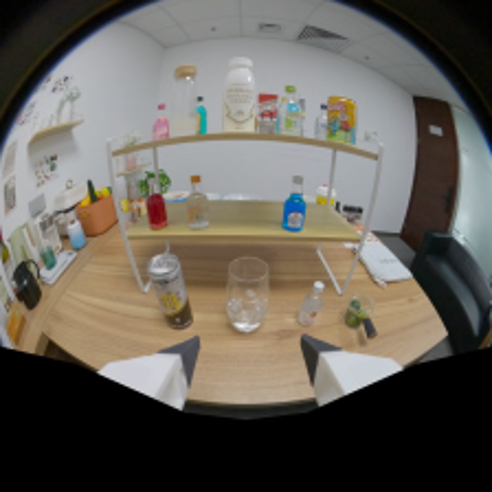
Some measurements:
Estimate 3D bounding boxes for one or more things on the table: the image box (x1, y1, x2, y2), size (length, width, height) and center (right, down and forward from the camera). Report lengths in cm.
- clear drinking glass: [226, 257, 270, 332], [6.5, 6.2, 13.6], [0.2, 9.3, 32.1] cm

